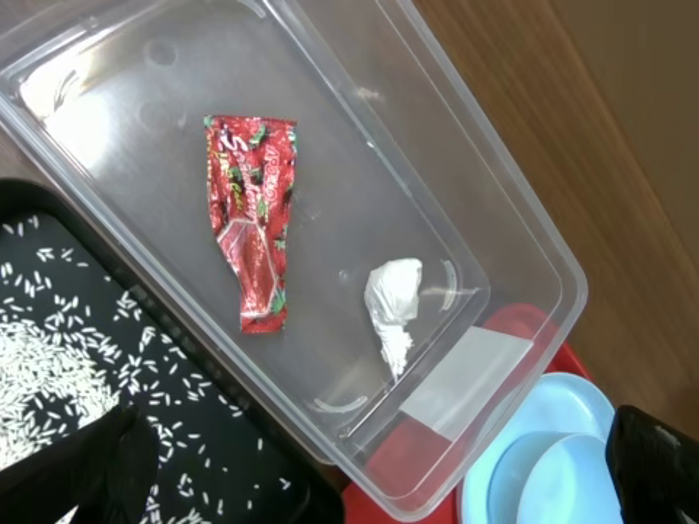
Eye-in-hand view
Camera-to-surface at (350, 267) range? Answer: Around 34.2 centimetres.
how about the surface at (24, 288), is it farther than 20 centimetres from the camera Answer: Yes
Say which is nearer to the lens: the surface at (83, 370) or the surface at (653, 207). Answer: The surface at (83, 370).
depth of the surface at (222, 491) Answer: Looks like 29.8 centimetres.
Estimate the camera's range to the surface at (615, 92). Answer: I'd say 44.4 centimetres.
